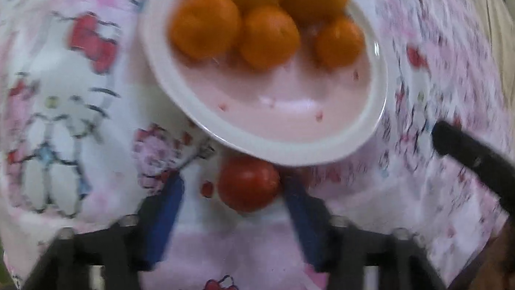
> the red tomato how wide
1.4 inches
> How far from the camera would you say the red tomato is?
4.4 inches
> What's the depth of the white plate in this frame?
5.1 inches
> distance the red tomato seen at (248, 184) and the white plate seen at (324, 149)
2.1 inches
